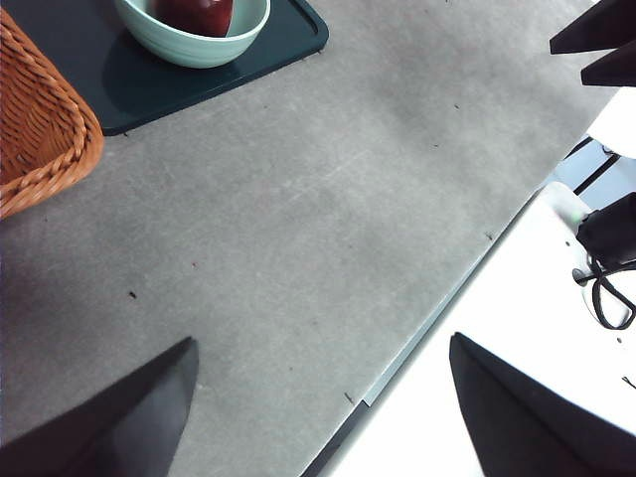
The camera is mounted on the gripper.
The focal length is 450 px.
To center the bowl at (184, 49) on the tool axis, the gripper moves 10 cm to the left and 9 cm up.
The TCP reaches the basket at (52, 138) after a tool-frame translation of 16 cm to the left, 3 cm up and 16 cm forward.
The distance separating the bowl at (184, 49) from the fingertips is 28 cm.
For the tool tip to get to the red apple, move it 10 cm to the left, 11 cm up and 28 cm forward.
